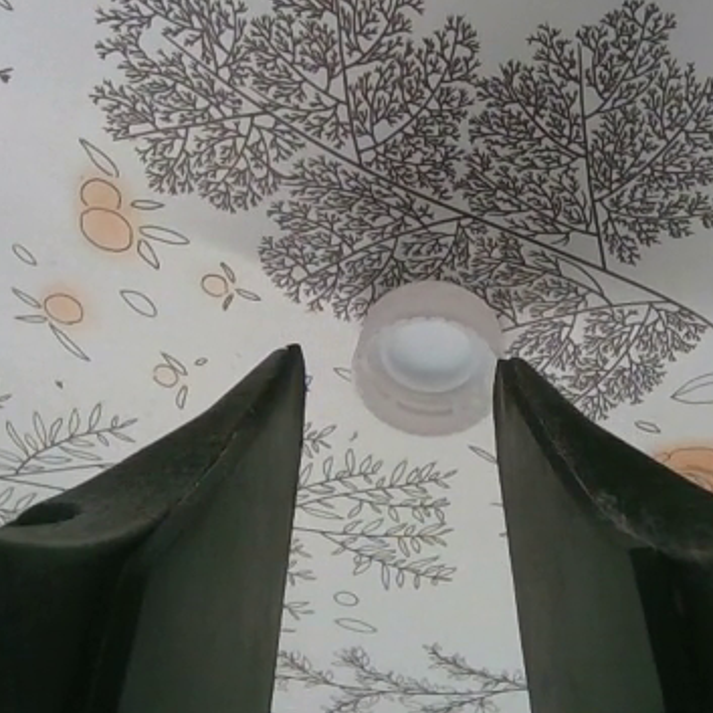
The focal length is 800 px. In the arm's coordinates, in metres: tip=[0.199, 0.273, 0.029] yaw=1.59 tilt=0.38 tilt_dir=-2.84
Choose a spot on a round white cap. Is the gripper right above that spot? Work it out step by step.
Round white cap: at (429, 358)
Spot straight below the gripper: (406, 333)
Offset right in the picture: about 0.005 m
Offset up in the picture: about -0.005 m
Picture right, in the arm's axes = (cos(yaw), sin(yaw)) = (cos(1.59), sin(1.59)) = (-0.019, 1.000)
Picture up, in the arm's axes = (-sin(yaw), cos(yaw)) = (-1.000, -0.019)
Move = offset right * picture right + offset up * picture up = 0.005 * (-0.019, 1.000) + (-0.005) * (-1.000, -0.019) = (0.005, 0.005) m
New position = tip + move = (0.199, 0.273) + (0.005, 0.005) = (0.204, 0.278) m
Distance to move = sqrt(0.005^2 + 0.005^2) = 0.007 m
Lined up (within 0.02 m)? 0.007 < 0.02, so yes
